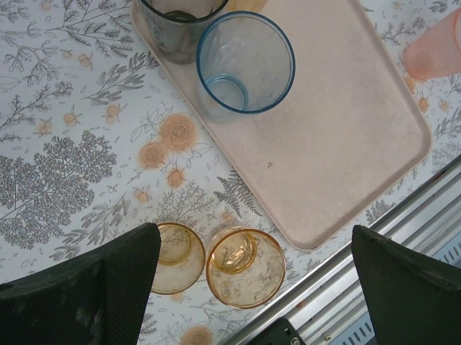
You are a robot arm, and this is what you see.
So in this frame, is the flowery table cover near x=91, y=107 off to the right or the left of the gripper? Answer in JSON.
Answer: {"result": "left"}
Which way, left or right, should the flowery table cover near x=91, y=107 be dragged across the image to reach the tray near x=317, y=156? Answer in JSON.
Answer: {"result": "right"}
